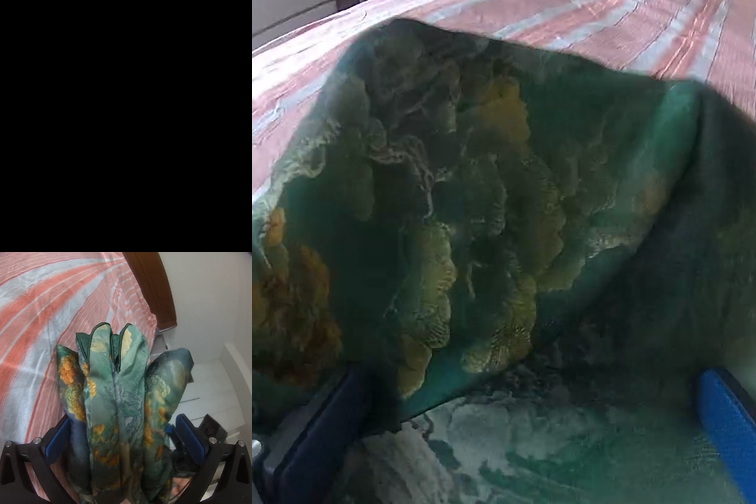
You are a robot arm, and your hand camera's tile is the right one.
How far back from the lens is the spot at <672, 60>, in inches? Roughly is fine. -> Close to 20 inches.
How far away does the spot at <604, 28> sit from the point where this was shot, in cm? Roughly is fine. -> I'd estimate 58 centimeters.
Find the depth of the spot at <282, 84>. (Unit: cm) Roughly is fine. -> The camera is 41 centimeters from the spot at <282, 84>.
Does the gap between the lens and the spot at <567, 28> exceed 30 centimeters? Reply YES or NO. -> YES
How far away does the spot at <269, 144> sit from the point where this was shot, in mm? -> Roughly 333 millimeters.
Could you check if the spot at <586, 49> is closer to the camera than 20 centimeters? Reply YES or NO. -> NO
